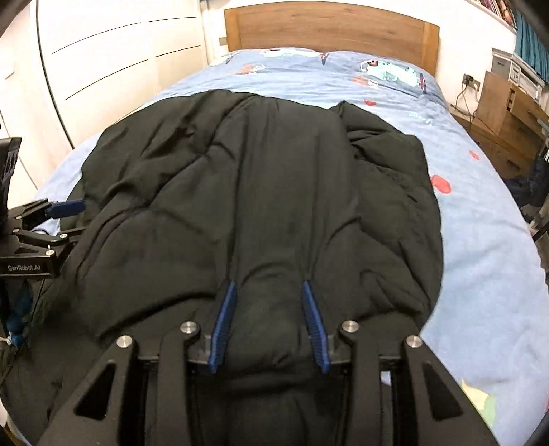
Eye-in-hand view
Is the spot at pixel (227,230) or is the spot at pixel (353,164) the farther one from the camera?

the spot at pixel (353,164)

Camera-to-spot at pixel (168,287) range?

about 11.1 cm

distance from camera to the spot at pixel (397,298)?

about 11.8 cm

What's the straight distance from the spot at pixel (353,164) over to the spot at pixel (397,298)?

about 10.7 cm

